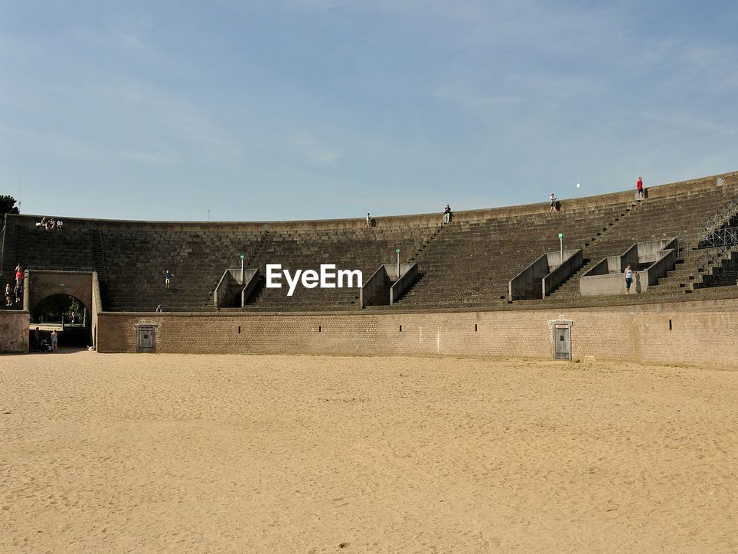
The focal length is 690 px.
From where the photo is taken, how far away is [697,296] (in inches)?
837

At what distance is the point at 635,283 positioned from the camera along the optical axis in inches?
1005

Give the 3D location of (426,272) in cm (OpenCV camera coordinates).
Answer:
(293, -23, 3502)

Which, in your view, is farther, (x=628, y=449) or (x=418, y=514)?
(x=628, y=449)

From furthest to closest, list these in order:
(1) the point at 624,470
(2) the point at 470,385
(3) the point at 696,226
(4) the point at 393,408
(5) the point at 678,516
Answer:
(3) the point at 696,226
(2) the point at 470,385
(4) the point at 393,408
(1) the point at 624,470
(5) the point at 678,516

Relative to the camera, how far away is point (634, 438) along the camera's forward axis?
1166 centimetres

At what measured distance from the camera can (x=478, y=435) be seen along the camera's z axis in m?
12.3

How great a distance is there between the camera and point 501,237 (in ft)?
119

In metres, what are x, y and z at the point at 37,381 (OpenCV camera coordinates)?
(-9.57, 3.01, 20.38)

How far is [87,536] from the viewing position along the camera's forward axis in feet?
24.2

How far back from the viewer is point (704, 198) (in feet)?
102

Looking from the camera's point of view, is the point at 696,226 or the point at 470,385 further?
the point at 696,226

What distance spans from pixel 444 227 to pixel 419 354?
1207 cm

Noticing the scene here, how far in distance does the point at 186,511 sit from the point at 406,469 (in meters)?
3.27

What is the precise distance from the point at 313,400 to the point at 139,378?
7141mm

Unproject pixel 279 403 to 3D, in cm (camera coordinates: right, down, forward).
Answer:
(-208, 294, 1626)

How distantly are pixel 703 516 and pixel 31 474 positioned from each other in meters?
8.66

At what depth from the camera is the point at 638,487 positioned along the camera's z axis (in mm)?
8943

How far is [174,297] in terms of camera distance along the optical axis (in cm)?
3604

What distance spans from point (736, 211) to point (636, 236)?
4525 mm

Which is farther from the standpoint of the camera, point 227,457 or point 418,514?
point 227,457

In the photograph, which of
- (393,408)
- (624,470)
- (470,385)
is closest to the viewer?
(624,470)

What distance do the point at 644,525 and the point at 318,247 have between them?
1305 inches
